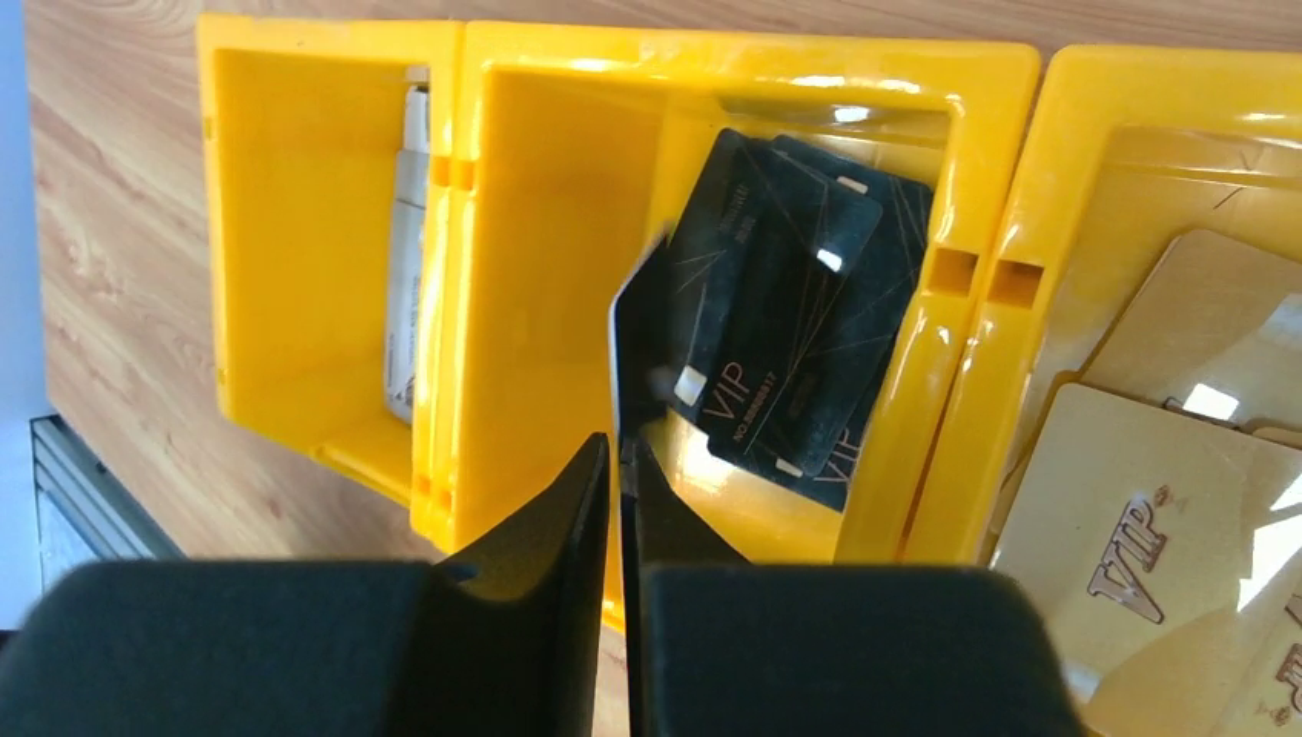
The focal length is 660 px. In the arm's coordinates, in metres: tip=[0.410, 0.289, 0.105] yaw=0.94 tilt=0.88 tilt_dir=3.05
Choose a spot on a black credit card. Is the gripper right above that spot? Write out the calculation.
Black credit card: pixel (622, 346)
Spot straight below the gripper: (726, 407)
Offset right in the image ≈ -0.026 m
Offset up in the image ≈ 0.018 m
Image right, in the arm's axes = (cos(yaw), sin(yaw)) = (cos(0.94), sin(0.94)) = (0.590, 0.808)
Image up, in the arm's axes = (-sin(yaw), cos(yaw)) = (-0.808, 0.590)
Move = offset right * image right + offset up * image up = -0.026 * (0.590, 0.808) + 0.018 * (-0.808, 0.590) = (-0.030, -0.010) m
Target = tip + move = (0.410, 0.289) + (-0.030, -0.010) = (0.380, 0.279) m
Length of the move = sqrt((-0.030)^2 + (-0.010)^2) = 0.032 m
Lined up (within 0.02 m)? 0.032 >= 0.02, so no
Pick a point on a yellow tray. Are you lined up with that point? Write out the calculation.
Yellow tray: pixel (459, 306)
Spot straight below the gripper: (726, 407)
Offset right in the image ≈ -0.047 m
Offset up in the image ≈ 0.032 m
Image right, in the arm's axes = (cos(yaw), sin(yaw)) = (cos(0.94), sin(0.94)) = (0.590, 0.808)
Image up, in the arm's axes = (-sin(yaw), cos(yaw)) = (-0.808, 0.590)
Move = offset right * image right + offset up * image up = -0.047 * (0.590, 0.808) + 0.032 * (-0.808, 0.590) = (-0.054, -0.019) m
Target = tip + move = (0.410, 0.289) + (-0.054, -0.019) = (0.356, 0.270) m
Length of the move = sqrt((-0.054)^2 + (-0.019)^2) = 0.057 m
Lined up (within 0.02 m)? 0.057 >= 0.02, so no
